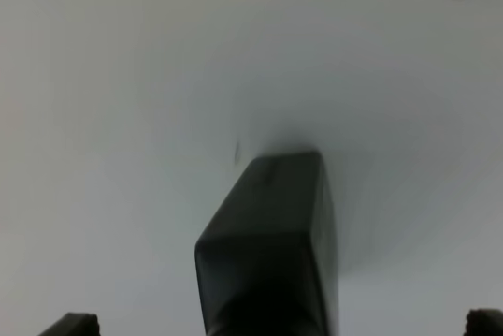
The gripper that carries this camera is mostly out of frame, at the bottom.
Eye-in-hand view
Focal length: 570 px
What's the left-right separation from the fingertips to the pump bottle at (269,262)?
0.4 cm to the left
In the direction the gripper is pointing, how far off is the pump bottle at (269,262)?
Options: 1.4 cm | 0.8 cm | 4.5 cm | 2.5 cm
2.5 cm
